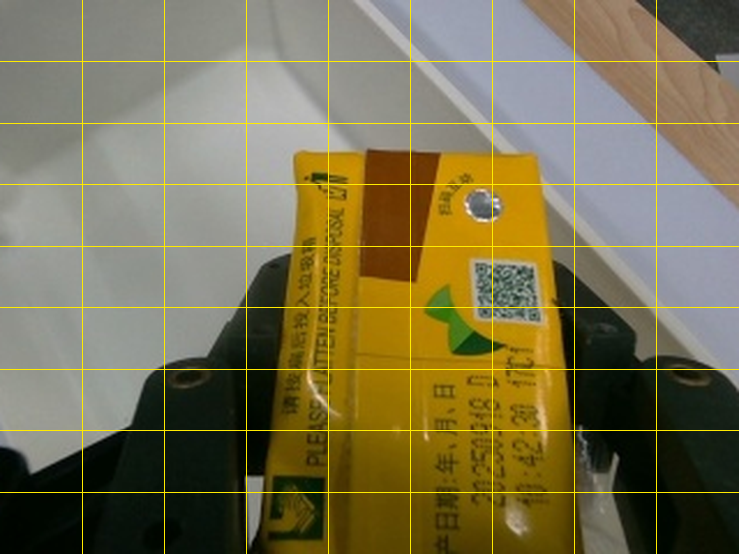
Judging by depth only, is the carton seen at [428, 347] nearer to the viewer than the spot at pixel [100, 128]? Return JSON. {"value": true}
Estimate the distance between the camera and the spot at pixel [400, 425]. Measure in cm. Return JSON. {"value_cm": 7.0}
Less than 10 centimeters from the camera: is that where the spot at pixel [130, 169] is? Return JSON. {"value": false}
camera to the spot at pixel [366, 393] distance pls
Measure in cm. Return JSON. {"value_cm": 7.2}
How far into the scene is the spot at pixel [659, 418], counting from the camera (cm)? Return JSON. {"value_cm": 6.4}
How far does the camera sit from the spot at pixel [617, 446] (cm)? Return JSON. {"value_cm": 7.6}
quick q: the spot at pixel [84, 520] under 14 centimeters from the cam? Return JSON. {"value": true}
